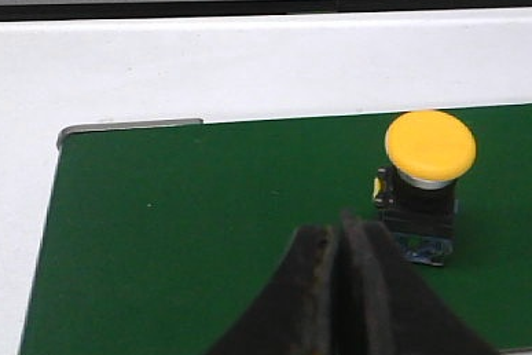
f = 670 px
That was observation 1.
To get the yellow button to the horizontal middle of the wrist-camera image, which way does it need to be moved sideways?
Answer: left
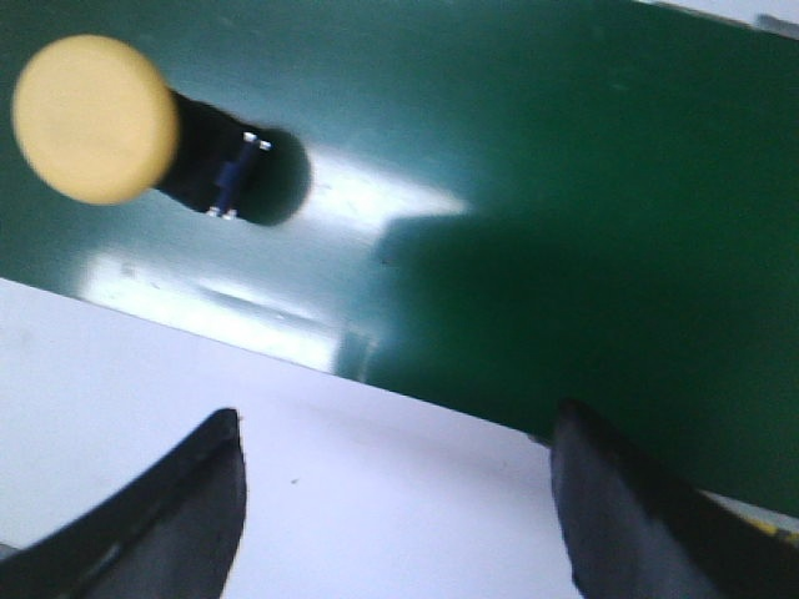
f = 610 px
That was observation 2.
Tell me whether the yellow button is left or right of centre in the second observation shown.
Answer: left
